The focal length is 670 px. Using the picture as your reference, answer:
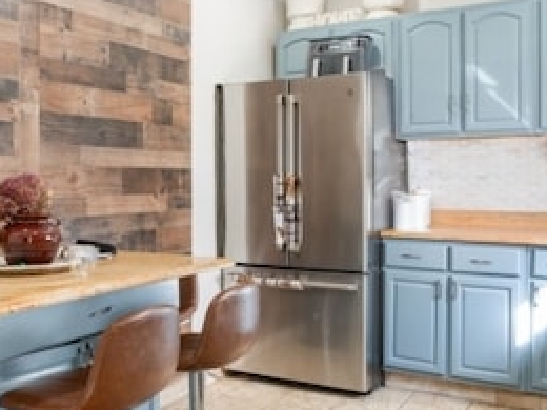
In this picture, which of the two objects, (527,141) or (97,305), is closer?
(97,305)

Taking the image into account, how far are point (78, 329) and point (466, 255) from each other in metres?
2.34

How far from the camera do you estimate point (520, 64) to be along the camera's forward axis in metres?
3.89

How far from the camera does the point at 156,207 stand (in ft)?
11.9

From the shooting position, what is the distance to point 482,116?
3976mm

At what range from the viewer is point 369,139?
3.80m

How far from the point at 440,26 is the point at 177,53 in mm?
1557

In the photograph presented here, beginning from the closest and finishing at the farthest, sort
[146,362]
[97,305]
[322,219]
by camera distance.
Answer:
[146,362], [97,305], [322,219]

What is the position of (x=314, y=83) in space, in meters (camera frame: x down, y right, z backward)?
(-0.69, 0.22, -3.87)

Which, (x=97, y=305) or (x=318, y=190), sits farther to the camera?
(x=318, y=190)

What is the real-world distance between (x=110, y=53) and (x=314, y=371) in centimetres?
211

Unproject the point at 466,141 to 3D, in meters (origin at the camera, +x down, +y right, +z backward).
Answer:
(-0.39, 1.21, -4.35)

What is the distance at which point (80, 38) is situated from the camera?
313 cm

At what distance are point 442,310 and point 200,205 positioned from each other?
152 cm

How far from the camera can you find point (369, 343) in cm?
382

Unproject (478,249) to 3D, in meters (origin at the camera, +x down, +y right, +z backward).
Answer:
(0.24, 1.10, -3.72)

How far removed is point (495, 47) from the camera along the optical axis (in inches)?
155

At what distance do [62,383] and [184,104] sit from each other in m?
2.23

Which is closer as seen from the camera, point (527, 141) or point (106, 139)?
point (106, 139)

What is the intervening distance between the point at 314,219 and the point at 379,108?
744 mm

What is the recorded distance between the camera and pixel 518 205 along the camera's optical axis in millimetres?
4211

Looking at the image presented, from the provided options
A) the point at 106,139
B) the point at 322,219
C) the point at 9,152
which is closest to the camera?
the point at 9,152

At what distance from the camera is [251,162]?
4.05 metres
